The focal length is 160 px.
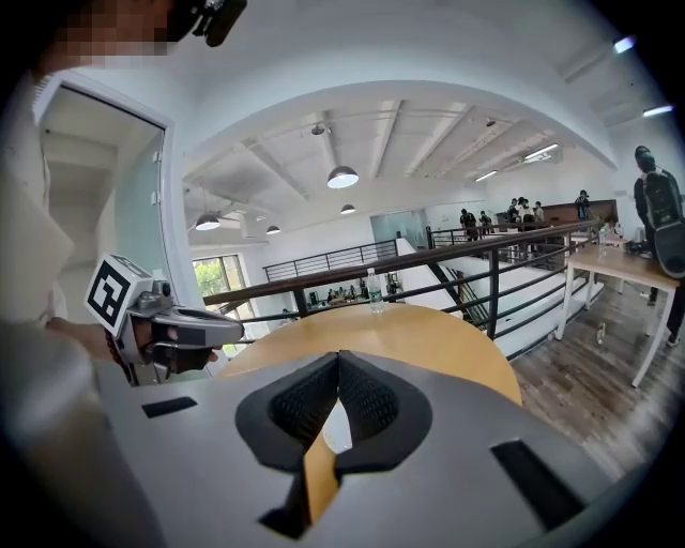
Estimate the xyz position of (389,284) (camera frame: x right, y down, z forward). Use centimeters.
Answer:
(181.1, 56.4, 601.8)

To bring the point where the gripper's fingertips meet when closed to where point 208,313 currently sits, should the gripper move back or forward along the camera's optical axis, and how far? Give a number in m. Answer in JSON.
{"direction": "forward", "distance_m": 0.087}

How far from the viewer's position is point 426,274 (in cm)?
387.4

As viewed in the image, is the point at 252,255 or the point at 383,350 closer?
the point at 383,350

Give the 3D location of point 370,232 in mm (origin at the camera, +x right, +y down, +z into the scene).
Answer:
(1131, -1427, 6125)

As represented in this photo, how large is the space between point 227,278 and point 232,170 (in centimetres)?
397.1

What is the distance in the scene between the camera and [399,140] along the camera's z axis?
11.984 feet

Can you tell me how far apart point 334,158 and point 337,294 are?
4.561 m

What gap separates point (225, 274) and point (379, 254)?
5.963 m

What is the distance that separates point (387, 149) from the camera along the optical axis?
4038 millimetres

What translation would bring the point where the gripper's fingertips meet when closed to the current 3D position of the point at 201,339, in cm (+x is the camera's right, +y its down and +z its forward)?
(-14.0, 2.1, 2.4)

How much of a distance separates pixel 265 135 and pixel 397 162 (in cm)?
447.3

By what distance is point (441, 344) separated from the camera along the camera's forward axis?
0.460 metres

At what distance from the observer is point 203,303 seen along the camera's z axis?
0.920m

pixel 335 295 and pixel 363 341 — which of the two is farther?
pixel 335 295

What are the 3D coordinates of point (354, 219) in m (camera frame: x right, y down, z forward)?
(0.505, -1.919, 6.077)

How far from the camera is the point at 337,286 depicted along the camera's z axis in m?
6.078

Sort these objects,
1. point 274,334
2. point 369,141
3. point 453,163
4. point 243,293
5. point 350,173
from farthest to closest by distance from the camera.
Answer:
1. point 453,163
2. point 369,141
3. point 350,173
4. point 243,293
5. point 274,334

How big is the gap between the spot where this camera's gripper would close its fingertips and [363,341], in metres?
0.545

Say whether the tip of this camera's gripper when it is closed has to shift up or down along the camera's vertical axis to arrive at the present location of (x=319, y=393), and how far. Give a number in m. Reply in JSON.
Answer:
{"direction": "down", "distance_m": 0.019}

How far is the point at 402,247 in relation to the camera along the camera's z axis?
216.27 inches

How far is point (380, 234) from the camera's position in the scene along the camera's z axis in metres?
6.201

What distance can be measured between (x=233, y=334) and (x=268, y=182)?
16.909ft

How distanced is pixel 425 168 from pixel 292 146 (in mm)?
4999

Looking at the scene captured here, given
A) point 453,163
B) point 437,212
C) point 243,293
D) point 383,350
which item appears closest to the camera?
point 383,350

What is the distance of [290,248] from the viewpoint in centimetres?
620.2
